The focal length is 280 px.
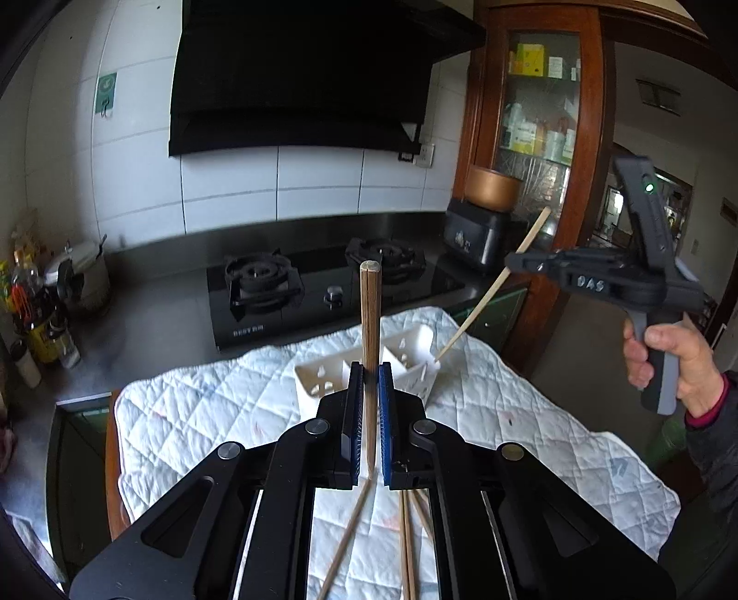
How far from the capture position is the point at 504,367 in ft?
1.77

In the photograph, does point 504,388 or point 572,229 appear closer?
point 504,388

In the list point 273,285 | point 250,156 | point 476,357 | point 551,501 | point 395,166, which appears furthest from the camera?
point 395,166

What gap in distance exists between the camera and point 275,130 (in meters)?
0.72

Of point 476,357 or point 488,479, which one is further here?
point 476,357

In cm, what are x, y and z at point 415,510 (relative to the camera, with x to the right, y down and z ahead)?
(5.4, 26.7, 28.5)

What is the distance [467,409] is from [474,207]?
0.76m

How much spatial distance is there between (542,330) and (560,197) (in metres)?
0.57

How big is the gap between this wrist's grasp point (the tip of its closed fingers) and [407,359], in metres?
0.28

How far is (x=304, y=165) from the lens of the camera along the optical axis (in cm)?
89.2

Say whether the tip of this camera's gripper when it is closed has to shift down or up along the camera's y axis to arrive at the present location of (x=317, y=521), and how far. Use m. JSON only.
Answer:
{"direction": "down", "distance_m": 0.233}

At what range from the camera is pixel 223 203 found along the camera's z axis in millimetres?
806

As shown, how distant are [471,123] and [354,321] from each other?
1098mm

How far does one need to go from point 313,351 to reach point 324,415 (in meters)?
0.46

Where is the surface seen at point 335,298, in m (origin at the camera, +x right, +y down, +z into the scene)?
(-0.094, -0.001, 0.725)

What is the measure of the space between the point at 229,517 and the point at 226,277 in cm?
74.3

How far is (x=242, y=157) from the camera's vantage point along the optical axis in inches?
30.05

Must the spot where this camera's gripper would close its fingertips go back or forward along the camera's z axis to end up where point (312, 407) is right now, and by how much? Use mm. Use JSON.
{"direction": "forward", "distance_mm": 146}

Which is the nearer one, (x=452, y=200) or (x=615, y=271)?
(x=615, y=271)

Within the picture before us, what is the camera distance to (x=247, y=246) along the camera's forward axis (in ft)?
2.95

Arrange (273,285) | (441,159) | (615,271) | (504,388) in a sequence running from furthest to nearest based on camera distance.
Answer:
1. (441,159)
2. (273,285)
3. (504,388)
4. (615,271)

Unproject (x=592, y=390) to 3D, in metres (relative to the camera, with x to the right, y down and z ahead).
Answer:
(1.611, 0.673, 1.544)

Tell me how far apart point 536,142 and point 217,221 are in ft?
4.22

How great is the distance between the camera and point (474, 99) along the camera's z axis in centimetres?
103.2

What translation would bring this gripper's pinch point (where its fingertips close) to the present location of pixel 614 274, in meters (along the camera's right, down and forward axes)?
(0.160, -0.051, 0.006)

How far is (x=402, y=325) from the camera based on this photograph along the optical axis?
637 mm

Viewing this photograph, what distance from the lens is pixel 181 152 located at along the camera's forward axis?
1.949 feet
